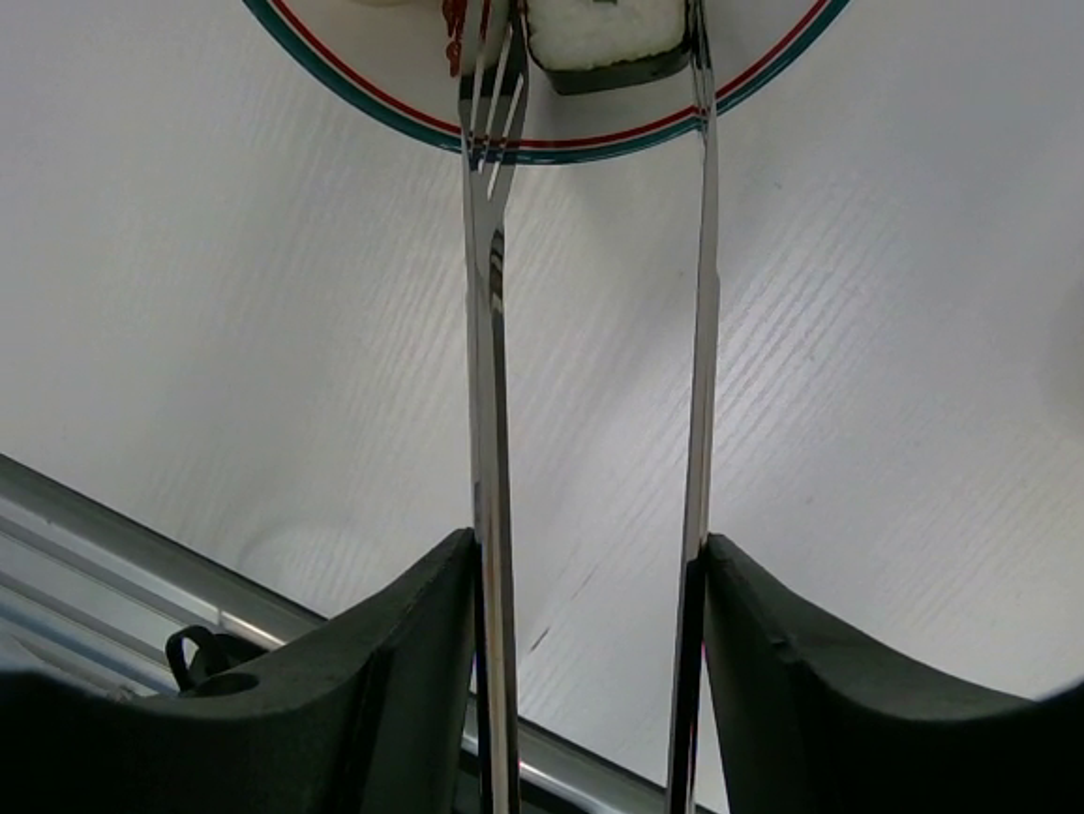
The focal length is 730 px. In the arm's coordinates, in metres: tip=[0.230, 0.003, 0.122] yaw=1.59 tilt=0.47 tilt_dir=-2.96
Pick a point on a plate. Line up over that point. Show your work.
Plate: at (377, 55)
Where the gripper would land: (626, 383)
Offset right in the picture: about -0.071 m
Offset up in the picture: about 0.100 m
Picture right, in the arm's axes = (cos(yaw), sin(yaw)) = (cos(1.59), sin(1.59)) = (-0.019, 1.000)
Picture up, in the arm's axes = (-sin(yaw), cos(yaw)) = (-1.000, -0.019)
Move = offset right * picture right + offset up * picture up = -0.071 * (-0.019, 1.000) + 0.100 * (-1.000, -0.019) = (-0.099, -0.073) m
Target = tip + move = (0.230, 0.003) + (-0.099, -0.073) = (0.131, -0.070) m
Length of the move = sqrt((-0.099)^2 + (-0.073)^2) = 0.123 m
Lined up before moving (within 0.02 m)? 0.123 >= 0.02, so no
